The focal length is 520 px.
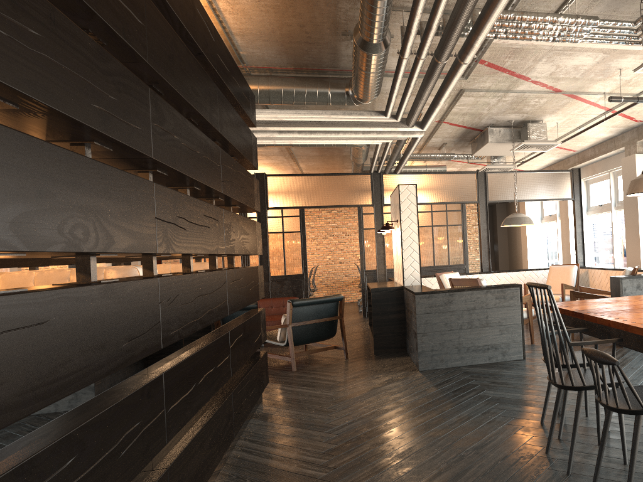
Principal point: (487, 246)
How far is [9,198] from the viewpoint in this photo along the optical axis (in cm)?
120

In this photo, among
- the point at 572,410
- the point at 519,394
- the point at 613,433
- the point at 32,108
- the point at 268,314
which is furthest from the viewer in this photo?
the point at 268,314

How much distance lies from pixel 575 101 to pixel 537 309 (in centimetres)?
450

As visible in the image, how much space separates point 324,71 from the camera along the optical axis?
5226 mm

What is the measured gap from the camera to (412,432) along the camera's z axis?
3.62 m

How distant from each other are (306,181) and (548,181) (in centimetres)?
456

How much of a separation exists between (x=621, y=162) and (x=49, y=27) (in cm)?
845

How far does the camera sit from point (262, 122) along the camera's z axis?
564cm

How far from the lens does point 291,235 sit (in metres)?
10.1

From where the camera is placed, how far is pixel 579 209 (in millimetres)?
10523

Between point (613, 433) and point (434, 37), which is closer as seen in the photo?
point (613, 433)

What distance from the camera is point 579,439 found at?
131 inches

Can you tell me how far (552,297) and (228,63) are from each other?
9.21ft

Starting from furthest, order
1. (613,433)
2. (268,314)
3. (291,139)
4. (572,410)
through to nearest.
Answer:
(268,314)
(291,139)
(572,410)
(613,433)

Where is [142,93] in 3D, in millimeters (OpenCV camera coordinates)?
(-1346, -594, 2036)

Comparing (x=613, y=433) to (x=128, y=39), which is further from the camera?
(x=613, y=433)

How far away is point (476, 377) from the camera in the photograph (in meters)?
5.06

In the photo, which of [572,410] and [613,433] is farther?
[572,410]

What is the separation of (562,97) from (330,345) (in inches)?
168

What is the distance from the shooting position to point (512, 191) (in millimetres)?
10167

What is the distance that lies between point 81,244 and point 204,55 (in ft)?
6.38

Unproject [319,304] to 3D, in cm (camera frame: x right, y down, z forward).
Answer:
(-197, 69, 616)

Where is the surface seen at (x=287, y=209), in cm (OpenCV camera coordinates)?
(-350, -65, 914)
